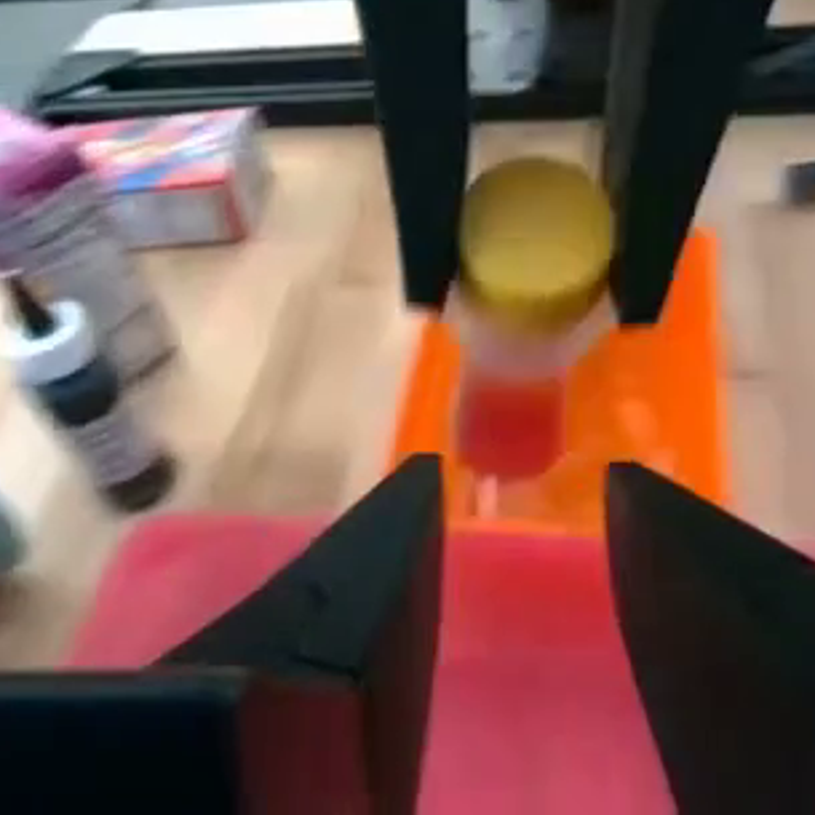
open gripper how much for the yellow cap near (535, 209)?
0.014 meters
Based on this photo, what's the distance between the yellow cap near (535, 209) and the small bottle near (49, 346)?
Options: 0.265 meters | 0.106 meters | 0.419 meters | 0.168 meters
0.265 meters
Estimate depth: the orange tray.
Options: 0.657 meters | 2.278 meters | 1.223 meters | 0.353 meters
0.353 meters
